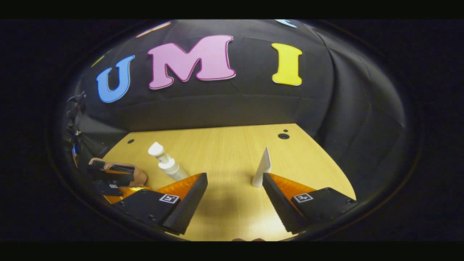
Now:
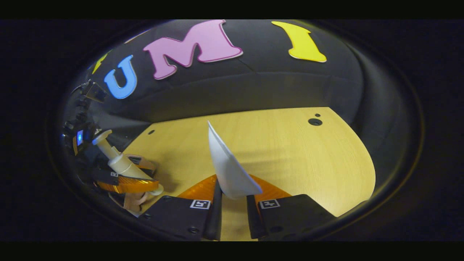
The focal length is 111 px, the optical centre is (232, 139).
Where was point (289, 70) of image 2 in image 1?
[268, 93]
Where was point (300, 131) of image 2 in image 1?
[272, 143]
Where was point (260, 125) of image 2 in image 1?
[239, 140]
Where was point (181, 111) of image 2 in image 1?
[165, 122]
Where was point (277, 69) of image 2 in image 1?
[258, 92]
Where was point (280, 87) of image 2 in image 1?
[257, 107]
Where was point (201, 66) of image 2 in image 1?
[196, 83]
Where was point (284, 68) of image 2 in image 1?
[264, 92]
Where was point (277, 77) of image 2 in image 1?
[257, 99]
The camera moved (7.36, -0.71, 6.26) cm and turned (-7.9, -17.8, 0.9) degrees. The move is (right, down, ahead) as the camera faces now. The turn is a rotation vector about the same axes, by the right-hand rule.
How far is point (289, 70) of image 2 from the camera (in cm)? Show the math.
Same point in image 1: (268, 93)
Lens distortion: too large to triangulate
Depth by eye ≈ 28.0 cm
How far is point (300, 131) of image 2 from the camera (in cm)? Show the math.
Same point in image 1: (272, 143)
Lens distortion: too large to triangulate
Depth by eye ≈ 30.5 cm
